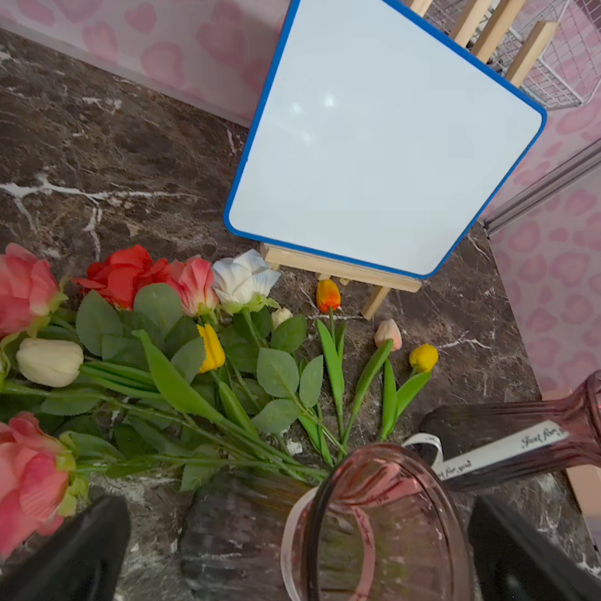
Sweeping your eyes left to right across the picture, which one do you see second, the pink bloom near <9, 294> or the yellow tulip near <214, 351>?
the yellow tulip
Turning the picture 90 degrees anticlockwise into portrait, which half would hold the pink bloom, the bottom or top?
bottom
